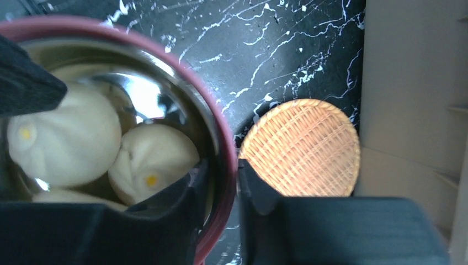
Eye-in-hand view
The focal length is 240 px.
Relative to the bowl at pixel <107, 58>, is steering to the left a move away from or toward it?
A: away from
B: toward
B: toward
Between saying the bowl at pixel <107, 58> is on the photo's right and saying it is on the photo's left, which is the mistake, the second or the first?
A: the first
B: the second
A: the first
